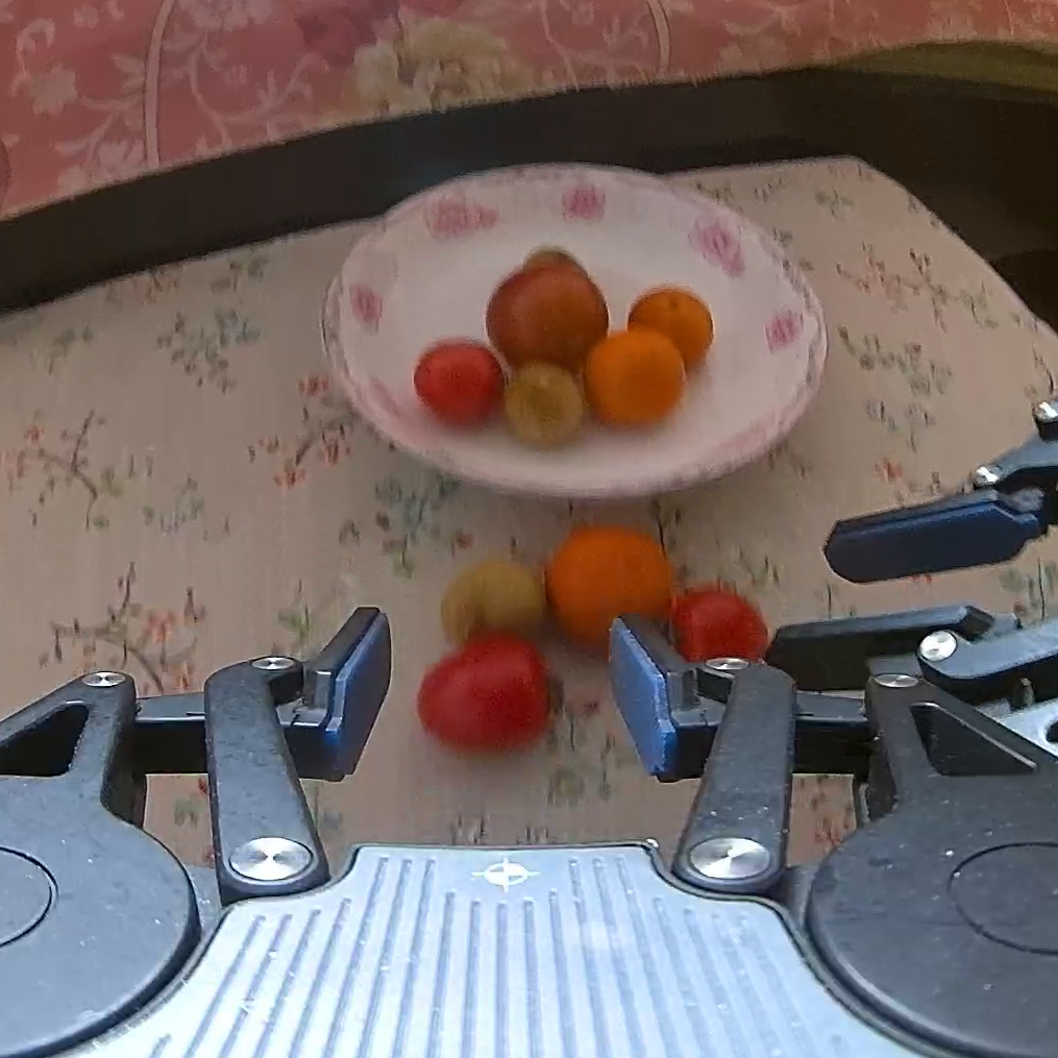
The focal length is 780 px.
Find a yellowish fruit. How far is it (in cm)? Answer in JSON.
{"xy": [492, 598], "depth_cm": 20.7}
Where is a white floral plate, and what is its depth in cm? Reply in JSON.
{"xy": [777, 380], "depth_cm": 26.1}
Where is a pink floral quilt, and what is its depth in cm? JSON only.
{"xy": [320, 17], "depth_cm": 29.8}
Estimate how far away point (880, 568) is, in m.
0.181
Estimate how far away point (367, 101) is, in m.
0.322
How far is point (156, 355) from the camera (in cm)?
30.1
